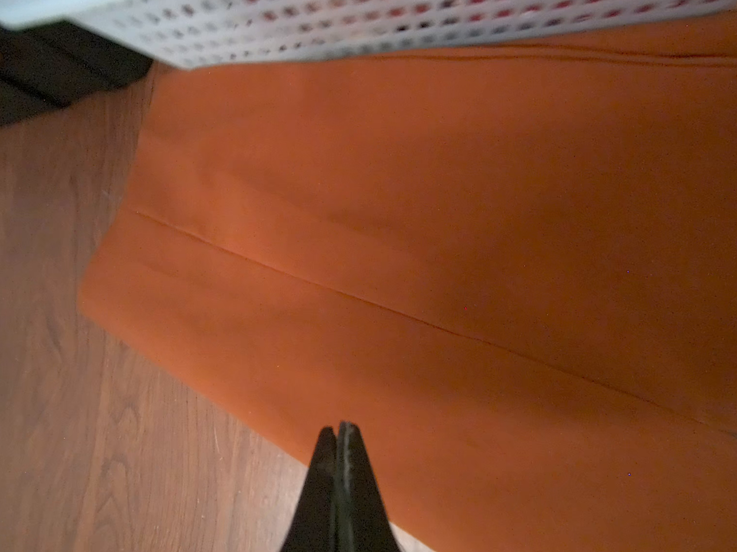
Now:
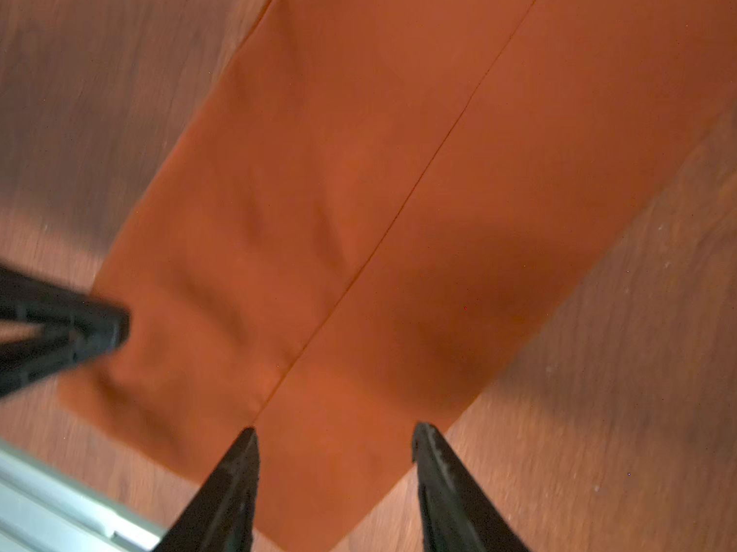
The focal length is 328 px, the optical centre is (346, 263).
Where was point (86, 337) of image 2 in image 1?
moved
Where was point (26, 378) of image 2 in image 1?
moved
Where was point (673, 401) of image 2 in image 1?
out of view
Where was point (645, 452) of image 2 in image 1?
out of view
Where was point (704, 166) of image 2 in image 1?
out of view
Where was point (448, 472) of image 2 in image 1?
on the gripper
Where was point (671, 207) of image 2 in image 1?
out of view
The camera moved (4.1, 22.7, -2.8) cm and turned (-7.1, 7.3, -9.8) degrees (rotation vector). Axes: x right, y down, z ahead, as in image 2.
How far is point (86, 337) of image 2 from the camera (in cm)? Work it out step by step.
Match in image 1: it moved, so can't triangulate
Depth ≈ 14.0 cm
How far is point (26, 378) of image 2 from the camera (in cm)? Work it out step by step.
Match in image 1: it moved, so can't triangulate
Depth ≈ 13.0 cm
